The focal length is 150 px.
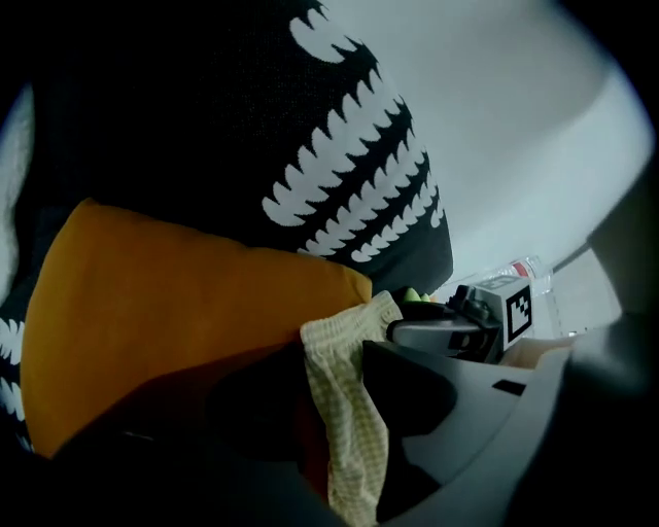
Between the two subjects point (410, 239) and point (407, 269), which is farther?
point (407, 269)

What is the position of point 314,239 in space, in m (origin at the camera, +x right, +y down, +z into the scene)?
(-0.017, -0.031, 0.176)

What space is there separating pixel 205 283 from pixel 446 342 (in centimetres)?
22.7

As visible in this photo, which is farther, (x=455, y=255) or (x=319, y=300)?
(x=455, y=255)

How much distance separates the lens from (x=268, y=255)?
0.140m

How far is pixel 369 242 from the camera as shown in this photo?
206 mm

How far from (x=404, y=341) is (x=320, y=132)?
0.208 metres

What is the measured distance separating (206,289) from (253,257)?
0.050m

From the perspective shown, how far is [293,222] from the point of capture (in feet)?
0.494

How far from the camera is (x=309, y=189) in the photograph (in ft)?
0.419

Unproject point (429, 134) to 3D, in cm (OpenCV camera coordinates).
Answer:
(13.8, -18.1, 15.2)

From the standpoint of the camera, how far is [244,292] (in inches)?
4.00

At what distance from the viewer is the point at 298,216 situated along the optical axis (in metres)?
0.146

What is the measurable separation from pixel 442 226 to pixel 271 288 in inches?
12.46

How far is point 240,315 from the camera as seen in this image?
0.299ft

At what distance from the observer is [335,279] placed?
182mm

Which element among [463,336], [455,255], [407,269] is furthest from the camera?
[455,255]
